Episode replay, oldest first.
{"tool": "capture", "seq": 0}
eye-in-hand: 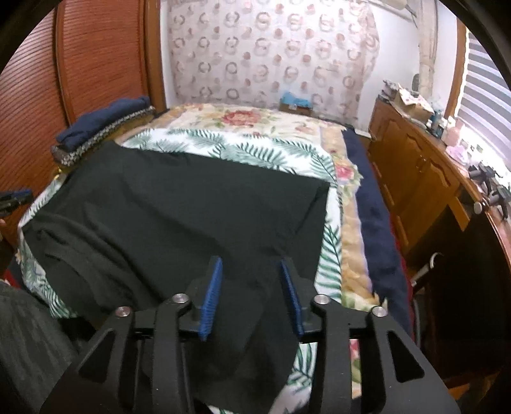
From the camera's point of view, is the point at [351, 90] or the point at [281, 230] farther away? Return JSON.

{"estimate": "point at [351, 90]"}

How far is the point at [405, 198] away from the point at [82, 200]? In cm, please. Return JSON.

{"estimate_cm": 155.9}

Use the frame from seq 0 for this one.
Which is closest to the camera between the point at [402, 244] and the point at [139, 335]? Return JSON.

{"estimate": "point at [139, 335]"}

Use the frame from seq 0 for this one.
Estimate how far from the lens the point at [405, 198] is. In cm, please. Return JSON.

{"estimate_cm": 103.4}

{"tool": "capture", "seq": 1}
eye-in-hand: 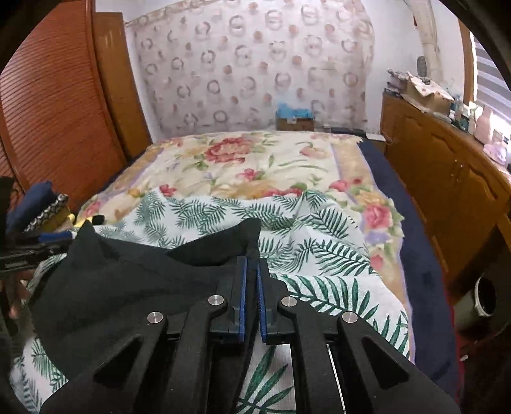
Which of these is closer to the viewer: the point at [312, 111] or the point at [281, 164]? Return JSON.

{"estimate": "point at [281, 164]"}

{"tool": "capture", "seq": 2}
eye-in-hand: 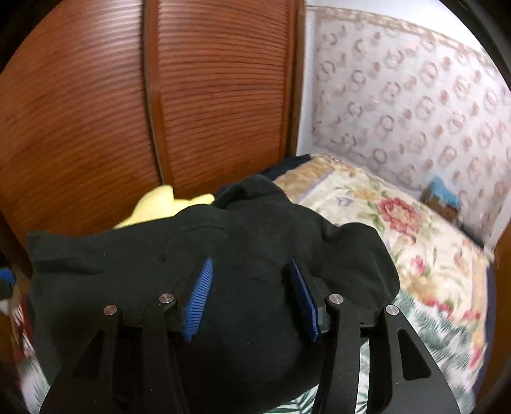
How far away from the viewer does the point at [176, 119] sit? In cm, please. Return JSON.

{"estimate_cm": 56.2}

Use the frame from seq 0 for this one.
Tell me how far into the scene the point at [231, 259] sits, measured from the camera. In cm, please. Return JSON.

{"estimate_cm": 19.6}

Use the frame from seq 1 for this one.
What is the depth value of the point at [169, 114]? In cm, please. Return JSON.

{"estimate_cm": 173.8}

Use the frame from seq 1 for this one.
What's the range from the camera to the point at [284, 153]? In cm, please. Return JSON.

{"estimate_cm": 88.6}

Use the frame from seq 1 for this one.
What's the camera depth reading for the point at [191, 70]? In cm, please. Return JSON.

{"estimate_cm": 140.7}

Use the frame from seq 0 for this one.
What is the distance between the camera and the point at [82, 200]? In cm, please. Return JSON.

{"estimate_cm": 24.3}

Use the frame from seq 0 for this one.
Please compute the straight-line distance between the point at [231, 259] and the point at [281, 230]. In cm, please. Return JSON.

{"estimate_cm": 6.7}

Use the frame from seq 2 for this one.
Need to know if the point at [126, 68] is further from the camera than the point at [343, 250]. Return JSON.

{"estimate": true}

